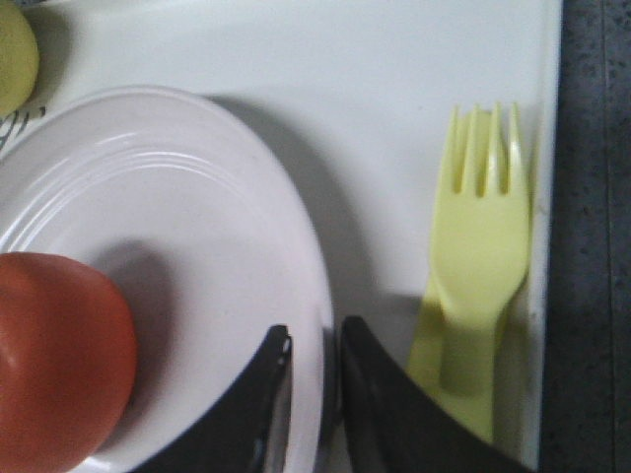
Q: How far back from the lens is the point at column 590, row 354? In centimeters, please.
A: 12.2 cm
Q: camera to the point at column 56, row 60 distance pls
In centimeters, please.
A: 25.4 cm
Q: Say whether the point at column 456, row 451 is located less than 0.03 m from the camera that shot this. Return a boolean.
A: false
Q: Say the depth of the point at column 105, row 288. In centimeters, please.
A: 15.8 cm
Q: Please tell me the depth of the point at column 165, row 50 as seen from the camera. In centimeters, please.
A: 22.1 cm
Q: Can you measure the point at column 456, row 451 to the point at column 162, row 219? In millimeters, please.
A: 143 mm
